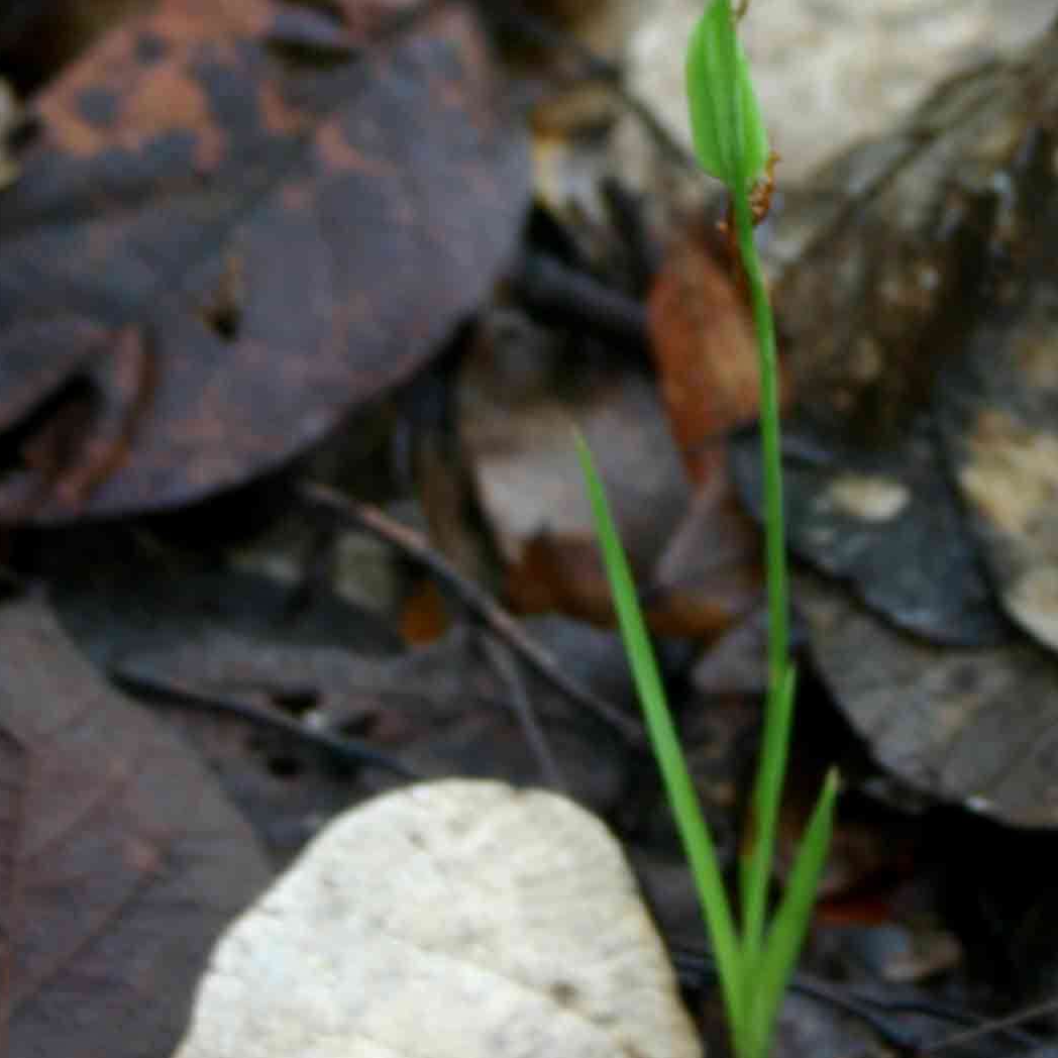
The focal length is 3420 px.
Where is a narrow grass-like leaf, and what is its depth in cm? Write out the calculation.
Pixel: (664, 741)
Endpoints: (578, 435), (734, 1027)
Apparent span = √((734 − 578)² + (1027 − 435)²) = 612 px
Physical span ≈ 5.9 cm
Depth = focal length × physical span / apparent span = 3420 × 5.9 / 612 = 33.0 cm
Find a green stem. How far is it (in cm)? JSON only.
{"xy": [764, 337], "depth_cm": 31.8}
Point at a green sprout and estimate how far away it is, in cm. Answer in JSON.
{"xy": [739, 133], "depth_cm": 30.5}
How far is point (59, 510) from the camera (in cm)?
37.9
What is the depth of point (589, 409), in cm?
41.5
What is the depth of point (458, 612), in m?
0.395
